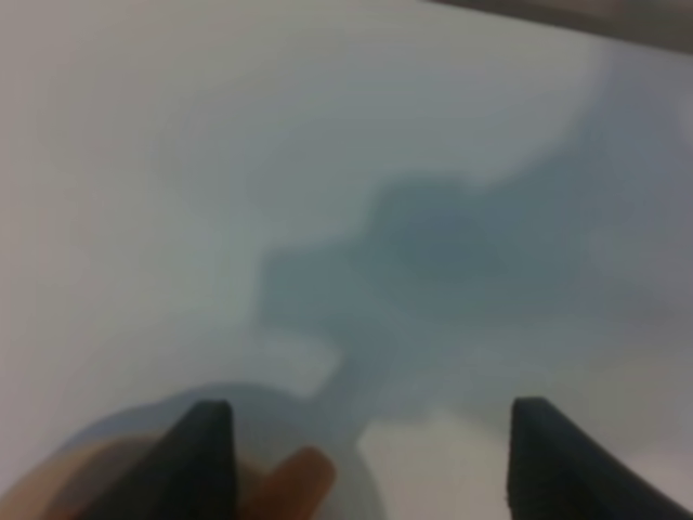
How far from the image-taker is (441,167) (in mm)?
186

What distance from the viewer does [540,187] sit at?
0.182 m

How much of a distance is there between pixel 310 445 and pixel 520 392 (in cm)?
5.9

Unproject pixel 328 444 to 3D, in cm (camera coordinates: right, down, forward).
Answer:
(-0.6, 5.0, 18.2)

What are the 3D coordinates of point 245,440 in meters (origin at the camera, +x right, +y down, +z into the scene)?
(-0.029, 0.050, 0.184)

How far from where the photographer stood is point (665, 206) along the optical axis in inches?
6.95

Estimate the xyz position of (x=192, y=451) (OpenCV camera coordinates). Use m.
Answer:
(-0.024, 0.029, 0.101)

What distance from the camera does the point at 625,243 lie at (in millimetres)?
177

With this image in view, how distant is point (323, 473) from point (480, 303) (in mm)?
63

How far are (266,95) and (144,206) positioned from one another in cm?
4.9

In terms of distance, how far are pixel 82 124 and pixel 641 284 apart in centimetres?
16.6

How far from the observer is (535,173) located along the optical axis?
0.598ft

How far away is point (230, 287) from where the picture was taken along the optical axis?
0.190m

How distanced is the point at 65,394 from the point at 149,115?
0.085m

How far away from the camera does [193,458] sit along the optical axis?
100mm

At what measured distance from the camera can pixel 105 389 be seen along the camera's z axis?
0.625 feet

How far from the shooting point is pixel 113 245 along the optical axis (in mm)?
195

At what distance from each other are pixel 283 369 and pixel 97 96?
100 millimetres
